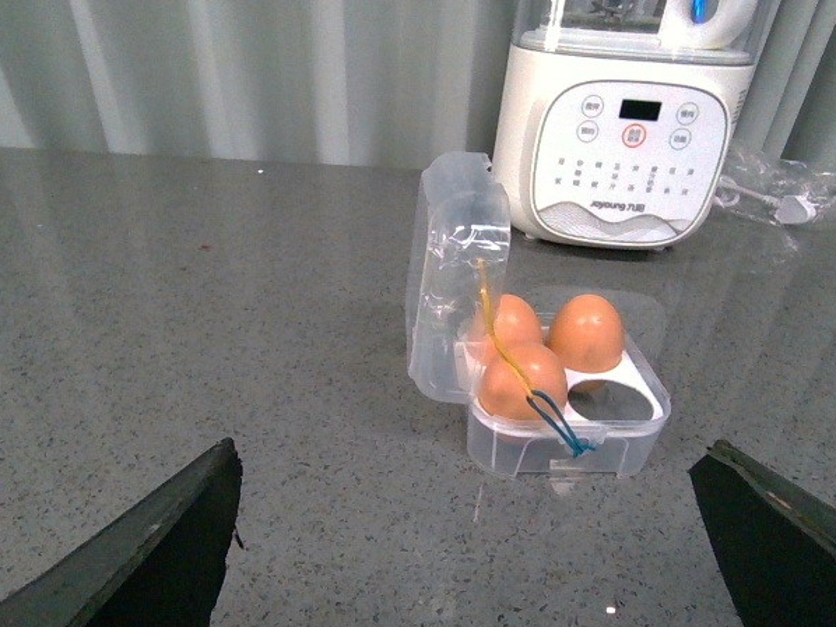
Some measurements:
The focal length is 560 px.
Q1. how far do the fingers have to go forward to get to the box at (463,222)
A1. 13.3 centimeters

